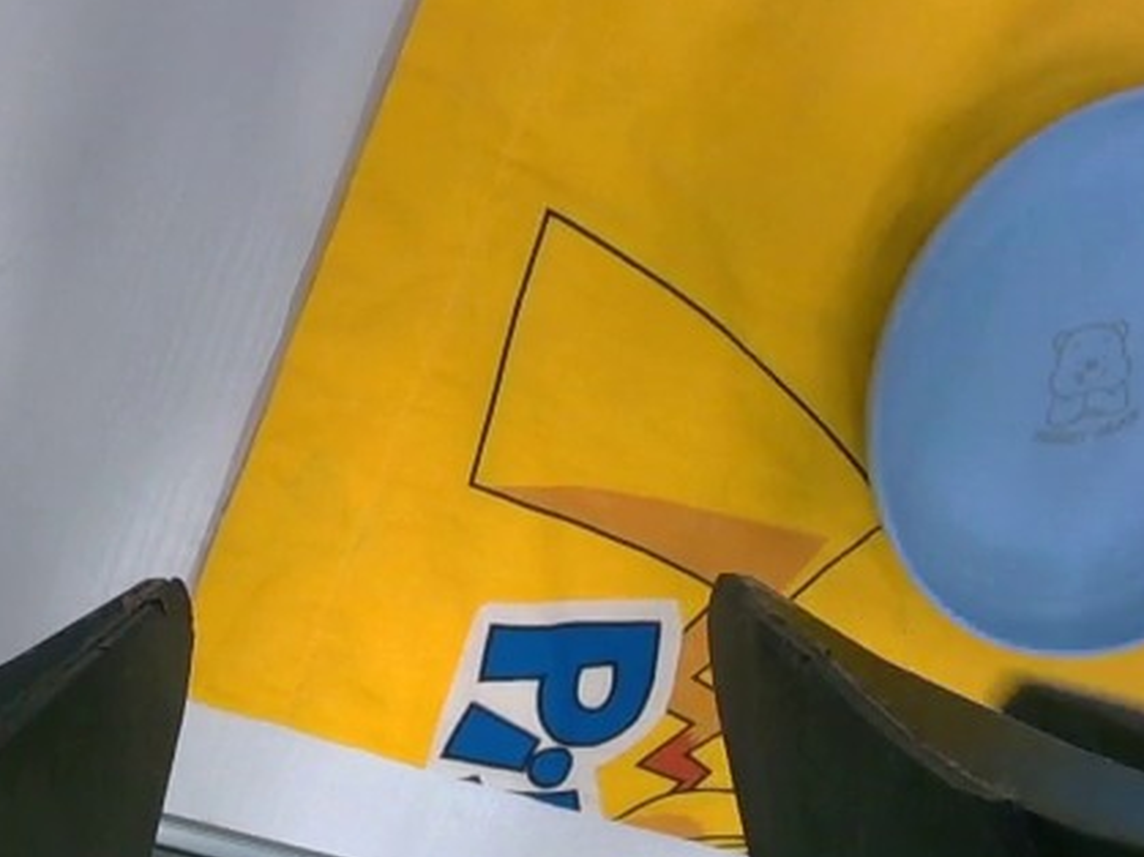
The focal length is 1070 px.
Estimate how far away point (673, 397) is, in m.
0.360
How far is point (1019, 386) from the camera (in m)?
0.380
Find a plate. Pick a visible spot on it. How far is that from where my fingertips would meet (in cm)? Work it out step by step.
Where the fingertips would meet: pixel (446, 603), depth ≈ 14.9 cm
Plate: pixel (1085, 424), depth ≈ 39.0 cm
Forward = object depth - fingertip depth = 39.0 - 14.9 = 24.1 cm
Right of the fingertips ≈ 23.7 cm
Down from the fingertips ≈ -3.4 cm
Distance = sqrt(forward^2 + right^2 + down^2) = sqrt(24.1^2 + 23.7^2 + (-3.4)^2) = 34.0 cm
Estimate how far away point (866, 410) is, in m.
0.371
